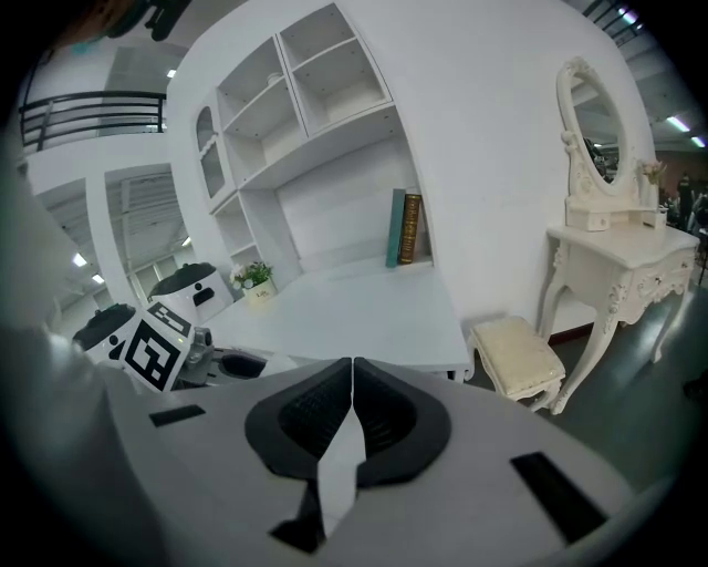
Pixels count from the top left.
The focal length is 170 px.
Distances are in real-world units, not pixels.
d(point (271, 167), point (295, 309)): 54.9 centimetres.
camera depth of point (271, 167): 54.2 centimetres.
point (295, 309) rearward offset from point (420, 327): 22.9 centimetres.
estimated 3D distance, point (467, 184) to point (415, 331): 65.1 centimetres.
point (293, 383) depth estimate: 6.6 centimetres.
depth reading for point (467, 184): 55.1 centimetres.
